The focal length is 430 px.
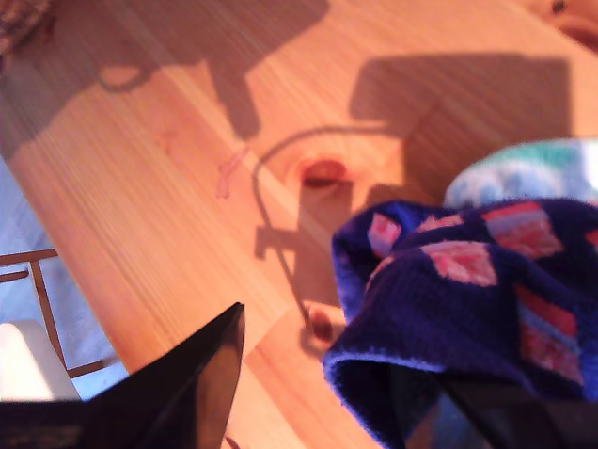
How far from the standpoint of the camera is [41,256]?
1.420 meters

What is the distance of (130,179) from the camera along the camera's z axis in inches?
12.31

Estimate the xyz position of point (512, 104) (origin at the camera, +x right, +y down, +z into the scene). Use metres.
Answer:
(0.096, -0.054, 0.192)

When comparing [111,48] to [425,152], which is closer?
[425,152]

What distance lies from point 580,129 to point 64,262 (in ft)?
1.170

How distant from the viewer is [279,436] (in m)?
0.247

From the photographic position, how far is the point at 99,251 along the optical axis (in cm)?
32.7

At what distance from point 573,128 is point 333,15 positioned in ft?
0.441

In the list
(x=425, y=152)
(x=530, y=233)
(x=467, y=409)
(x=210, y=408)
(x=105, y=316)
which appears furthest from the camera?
(x=105, y=316)

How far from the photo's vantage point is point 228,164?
0.883ft

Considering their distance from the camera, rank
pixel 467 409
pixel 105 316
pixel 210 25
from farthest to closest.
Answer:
pixel 105 316 > pixel 210 25 > pixel 467 409

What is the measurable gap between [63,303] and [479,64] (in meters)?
1.562

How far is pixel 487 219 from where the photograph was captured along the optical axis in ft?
0.447

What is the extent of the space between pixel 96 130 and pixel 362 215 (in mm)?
238

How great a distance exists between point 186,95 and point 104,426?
10.30 inches

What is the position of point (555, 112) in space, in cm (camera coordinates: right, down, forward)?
(11.0, -4.8, 18.3)

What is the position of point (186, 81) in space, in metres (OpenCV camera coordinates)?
(-0.075, -0.096, 0.289)

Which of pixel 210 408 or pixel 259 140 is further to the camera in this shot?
pixel 259 140

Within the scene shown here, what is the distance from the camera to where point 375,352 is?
9.0cm

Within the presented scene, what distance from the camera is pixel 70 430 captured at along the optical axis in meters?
0.053

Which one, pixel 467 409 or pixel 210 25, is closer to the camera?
pixel 467 409

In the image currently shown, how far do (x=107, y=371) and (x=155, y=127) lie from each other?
1256 millimetres

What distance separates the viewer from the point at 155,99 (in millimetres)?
302
